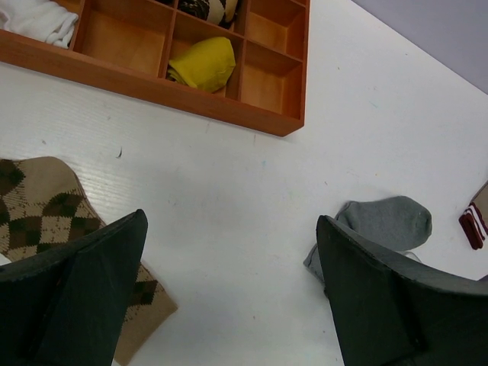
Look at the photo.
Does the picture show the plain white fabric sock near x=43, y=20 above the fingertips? Yes.
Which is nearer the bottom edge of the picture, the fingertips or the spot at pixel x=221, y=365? The spot at pixel x=221, y=365 is closer to the bottom edge than the fingertips.
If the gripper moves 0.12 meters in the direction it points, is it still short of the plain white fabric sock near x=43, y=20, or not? yes
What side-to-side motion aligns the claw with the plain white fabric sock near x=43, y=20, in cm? For the plain white fabric sock near x=43, y=20: 18.0 centimeters to the left.
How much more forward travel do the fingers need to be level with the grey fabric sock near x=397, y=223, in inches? Something like 7.0 inches.
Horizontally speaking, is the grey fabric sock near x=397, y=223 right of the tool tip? yes
